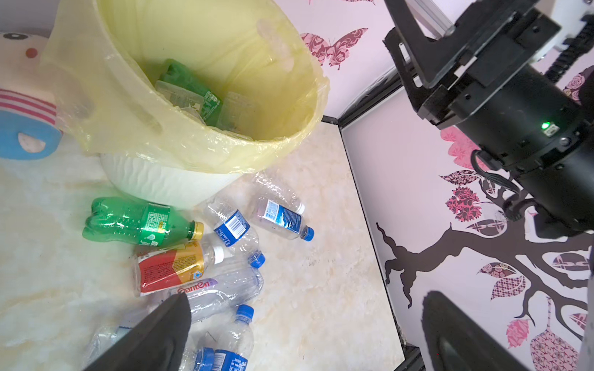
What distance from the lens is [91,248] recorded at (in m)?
0.385

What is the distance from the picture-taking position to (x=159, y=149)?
242mm

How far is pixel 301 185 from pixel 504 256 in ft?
1.702

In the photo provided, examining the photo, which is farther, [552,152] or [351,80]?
[351,80]

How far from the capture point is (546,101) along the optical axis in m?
0.147

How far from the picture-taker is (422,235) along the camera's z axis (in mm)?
738

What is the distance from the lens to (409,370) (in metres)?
0.703

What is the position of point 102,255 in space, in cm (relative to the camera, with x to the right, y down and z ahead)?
(-29.2, 9.6, 39.1)

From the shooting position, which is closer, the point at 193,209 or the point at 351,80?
the point at 193,209

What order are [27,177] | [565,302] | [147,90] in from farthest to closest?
[565,302], [27,177], [147,90]

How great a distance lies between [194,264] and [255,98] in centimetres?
28.6

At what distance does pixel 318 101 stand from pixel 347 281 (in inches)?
19.72

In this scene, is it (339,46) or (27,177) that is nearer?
(27,177)

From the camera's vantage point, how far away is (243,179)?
0.581 metres

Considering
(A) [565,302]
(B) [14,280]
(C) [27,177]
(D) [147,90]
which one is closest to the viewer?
(D) [147,90]

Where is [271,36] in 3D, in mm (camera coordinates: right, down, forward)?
(-41, -228, 388)

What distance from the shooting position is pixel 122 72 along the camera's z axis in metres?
0.198

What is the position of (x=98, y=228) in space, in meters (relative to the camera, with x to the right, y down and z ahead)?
(-0.277, 0.054, 0.359)

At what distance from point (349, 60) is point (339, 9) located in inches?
6.91

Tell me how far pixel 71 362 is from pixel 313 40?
2.259 ft

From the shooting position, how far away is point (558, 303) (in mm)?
526

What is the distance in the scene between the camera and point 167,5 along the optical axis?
0.334 m

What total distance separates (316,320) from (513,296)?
18.26 inches
